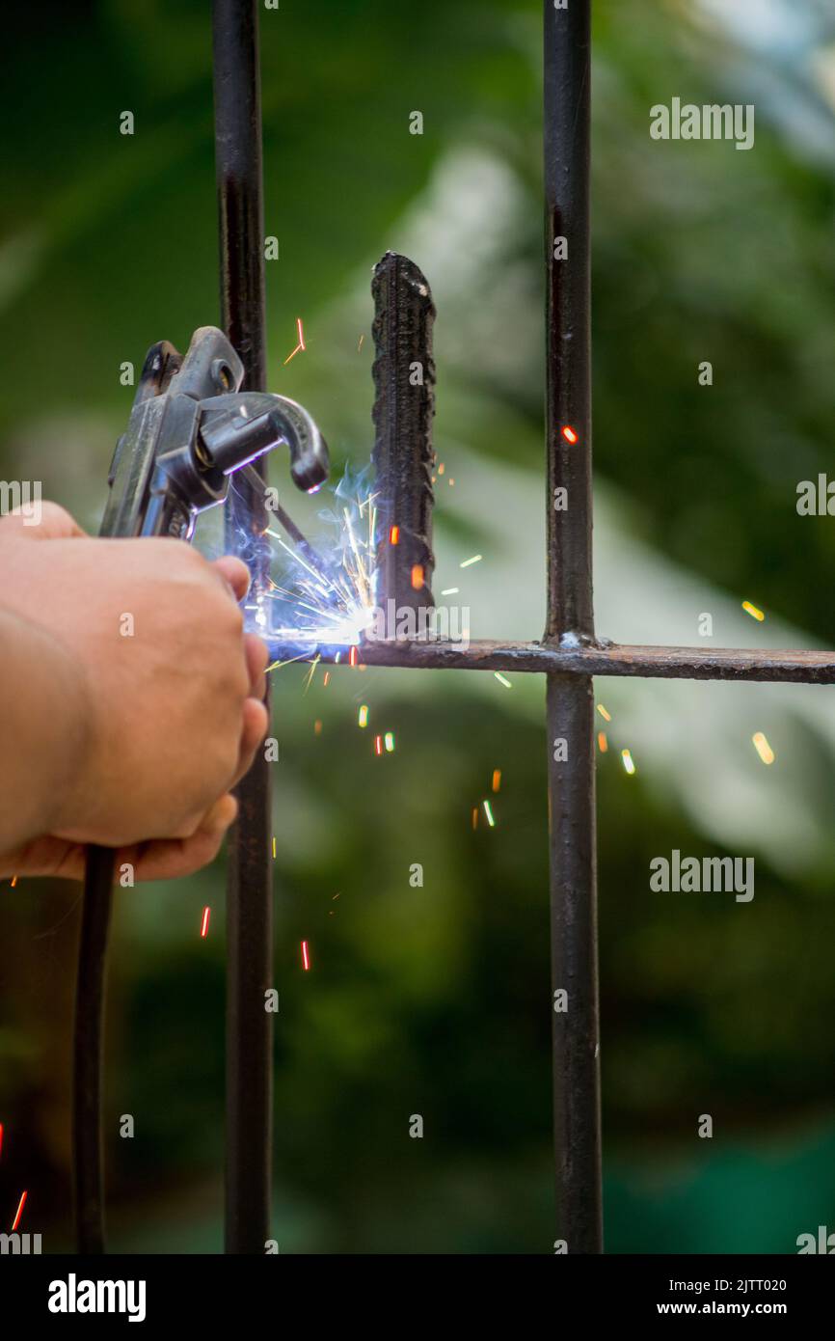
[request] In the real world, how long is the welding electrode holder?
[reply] 270 mm
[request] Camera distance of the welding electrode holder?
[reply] 476 mm
